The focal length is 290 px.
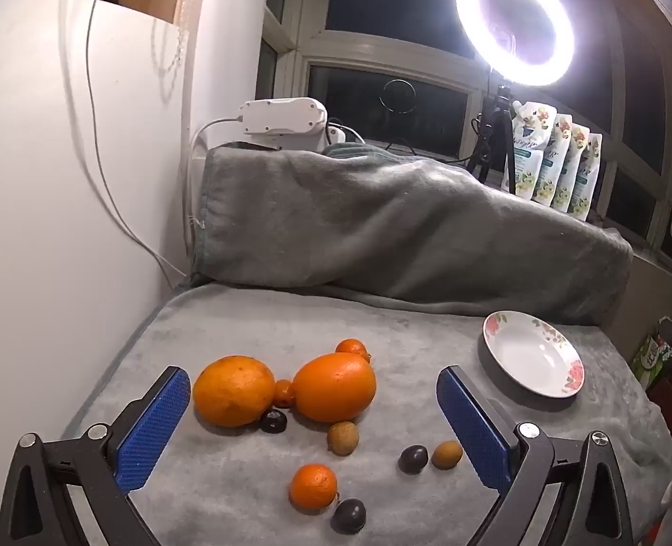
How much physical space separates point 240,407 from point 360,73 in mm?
1171

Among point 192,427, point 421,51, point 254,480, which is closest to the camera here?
point 254,480

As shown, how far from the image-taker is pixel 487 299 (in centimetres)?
45.0

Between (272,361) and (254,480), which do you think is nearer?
(254,480)

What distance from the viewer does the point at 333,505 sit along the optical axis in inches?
6.81

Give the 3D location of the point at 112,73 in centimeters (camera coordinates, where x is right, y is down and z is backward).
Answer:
(-21.6, -20.4, -17.5)

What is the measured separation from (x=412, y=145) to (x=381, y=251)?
2.942 feet

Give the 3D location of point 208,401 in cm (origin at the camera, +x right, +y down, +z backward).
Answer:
(-10.0, 10.2, -20.2)

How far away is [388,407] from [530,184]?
555 millimetres

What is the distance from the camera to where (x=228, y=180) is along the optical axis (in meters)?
0.370

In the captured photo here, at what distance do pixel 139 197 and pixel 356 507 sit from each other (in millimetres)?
382

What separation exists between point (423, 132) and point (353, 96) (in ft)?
1.040

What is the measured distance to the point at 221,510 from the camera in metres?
0.151

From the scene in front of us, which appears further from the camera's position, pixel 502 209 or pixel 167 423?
pixel 502 209

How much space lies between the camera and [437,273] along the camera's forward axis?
0.421 metres

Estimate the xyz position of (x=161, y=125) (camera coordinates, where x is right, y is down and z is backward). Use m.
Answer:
(-0.220, -0.194, -0.294)

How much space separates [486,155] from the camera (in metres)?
0.437

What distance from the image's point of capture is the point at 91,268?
8.62 inches

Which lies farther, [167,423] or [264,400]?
[264,400]

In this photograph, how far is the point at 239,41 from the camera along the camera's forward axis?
0.418 meters

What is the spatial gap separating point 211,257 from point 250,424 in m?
0.234

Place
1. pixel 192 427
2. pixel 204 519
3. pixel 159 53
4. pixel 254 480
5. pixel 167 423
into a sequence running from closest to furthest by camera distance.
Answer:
1. pixel 167 423
2. pixel 204 519
3. pixel 254 480
4. pixel 192 427
5. pixel 159 53

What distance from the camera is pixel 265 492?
174 mm
